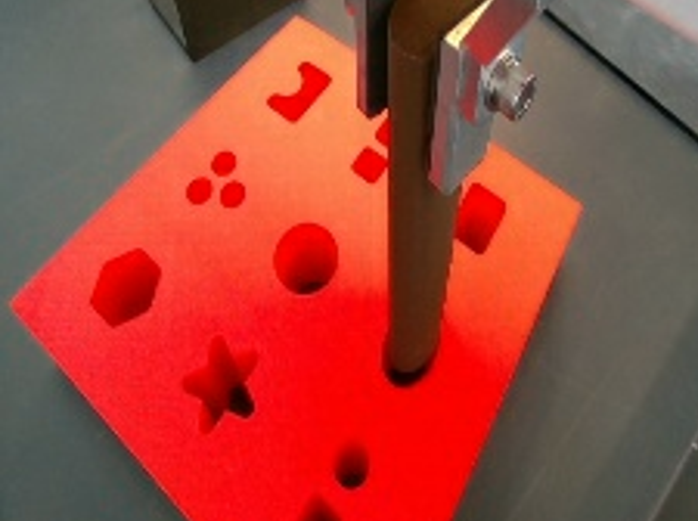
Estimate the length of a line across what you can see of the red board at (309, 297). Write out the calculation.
True span ~ 22.6 cm
Edges: (161, 152), (476, 459)
Apparent span = sqrt((476 - 161)**2 + (459 - 152)**2) = 440 px
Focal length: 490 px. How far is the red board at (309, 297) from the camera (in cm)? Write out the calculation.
Depth = focal length * true span / apparent span = 490 * 22.6 / 440 = 25.2 cm
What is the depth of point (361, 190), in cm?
29.2
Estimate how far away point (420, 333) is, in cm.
21.2
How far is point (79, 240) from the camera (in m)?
0.27
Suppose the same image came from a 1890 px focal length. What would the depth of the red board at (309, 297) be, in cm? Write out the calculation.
Depth = focal length * true span / apparent span = 1890 * 22.6 / 440 = 97.1 cm
